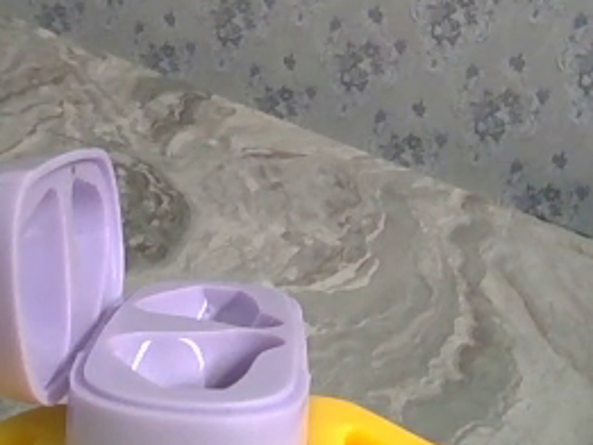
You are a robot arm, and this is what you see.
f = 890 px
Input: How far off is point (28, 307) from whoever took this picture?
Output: 2.9in.
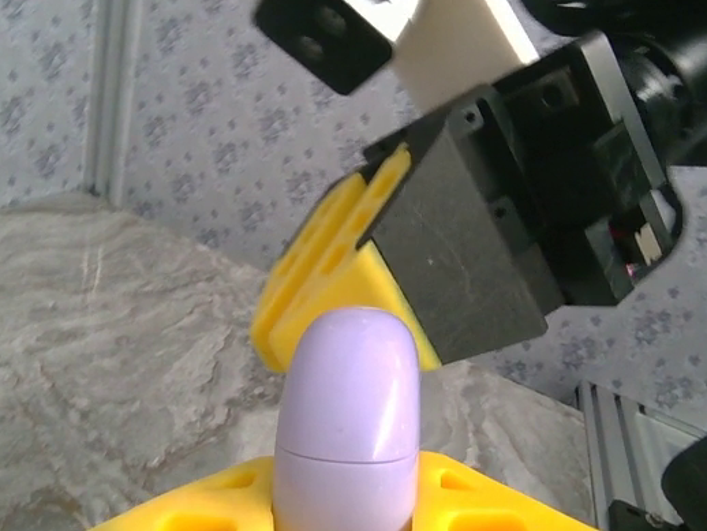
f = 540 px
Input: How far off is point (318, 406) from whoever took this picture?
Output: 2.6in.
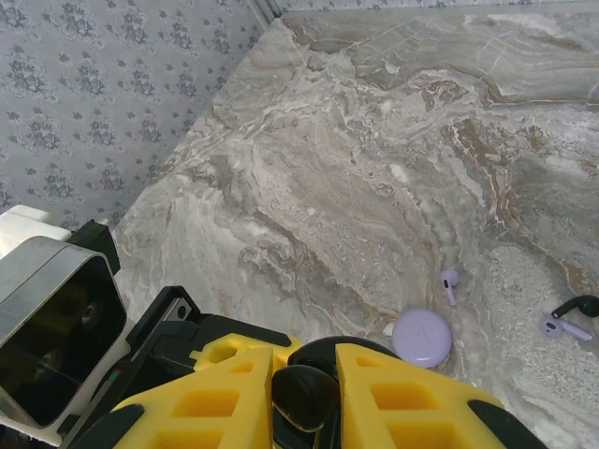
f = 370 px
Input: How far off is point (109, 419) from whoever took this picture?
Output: 2.4in.
